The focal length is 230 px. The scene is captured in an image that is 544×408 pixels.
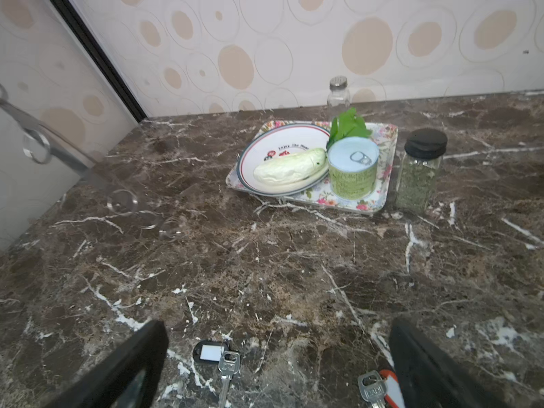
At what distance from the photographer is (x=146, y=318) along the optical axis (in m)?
0.334

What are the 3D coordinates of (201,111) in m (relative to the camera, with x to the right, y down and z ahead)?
(-0.233, -0.287, 0.760)

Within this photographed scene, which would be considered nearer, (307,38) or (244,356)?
(244,356)

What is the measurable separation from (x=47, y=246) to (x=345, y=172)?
0.622m

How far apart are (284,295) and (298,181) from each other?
0.173 metres

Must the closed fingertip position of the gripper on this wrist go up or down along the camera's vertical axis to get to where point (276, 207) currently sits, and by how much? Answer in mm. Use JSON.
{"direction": "up", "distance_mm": 44}

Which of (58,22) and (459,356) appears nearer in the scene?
(459,356)

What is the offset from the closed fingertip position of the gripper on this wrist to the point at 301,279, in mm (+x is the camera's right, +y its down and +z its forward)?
(38, 45, 214)

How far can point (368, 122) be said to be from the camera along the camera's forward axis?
48.0 cm

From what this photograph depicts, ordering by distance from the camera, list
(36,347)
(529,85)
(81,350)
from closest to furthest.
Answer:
1. (81,350)
2. (36,347)
3. (529,85)

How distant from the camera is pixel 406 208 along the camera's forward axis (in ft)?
1.074

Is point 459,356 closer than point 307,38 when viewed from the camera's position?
Yes

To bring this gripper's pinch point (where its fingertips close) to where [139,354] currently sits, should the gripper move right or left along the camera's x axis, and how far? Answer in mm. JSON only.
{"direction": "left", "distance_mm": 48}

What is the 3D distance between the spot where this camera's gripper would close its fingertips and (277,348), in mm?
202

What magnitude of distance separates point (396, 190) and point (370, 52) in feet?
1.132

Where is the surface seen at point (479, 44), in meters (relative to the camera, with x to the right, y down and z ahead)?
(0.401, -0.288, 0.427)

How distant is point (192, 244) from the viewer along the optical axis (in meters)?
0.397

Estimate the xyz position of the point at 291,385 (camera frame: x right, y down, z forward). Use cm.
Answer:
(2.1, 18.0, 24.2)

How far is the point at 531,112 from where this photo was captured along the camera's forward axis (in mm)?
385

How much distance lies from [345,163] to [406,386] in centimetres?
28.4

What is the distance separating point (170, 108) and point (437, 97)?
0.780 m

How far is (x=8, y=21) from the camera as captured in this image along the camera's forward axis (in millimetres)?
552

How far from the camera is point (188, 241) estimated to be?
404mm

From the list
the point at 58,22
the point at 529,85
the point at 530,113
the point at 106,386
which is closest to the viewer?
the point at 106,386

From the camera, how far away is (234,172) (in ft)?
1.526

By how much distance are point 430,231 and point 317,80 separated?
43.7 centimetres

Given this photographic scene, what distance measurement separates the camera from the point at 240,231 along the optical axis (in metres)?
0.389
